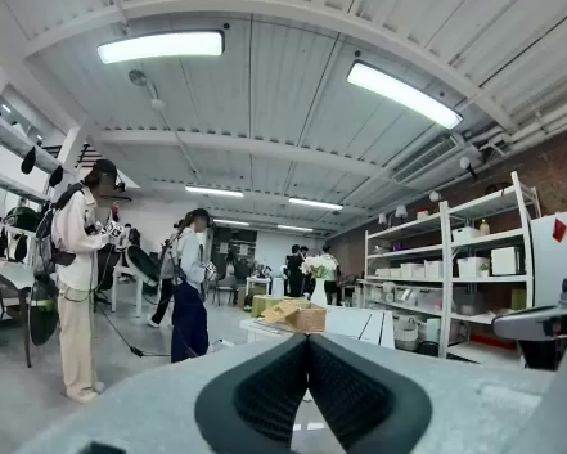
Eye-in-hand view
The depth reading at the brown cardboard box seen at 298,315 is 2 feet.
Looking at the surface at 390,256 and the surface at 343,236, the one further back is the surface at 343,236.
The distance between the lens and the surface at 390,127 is 7 feet.
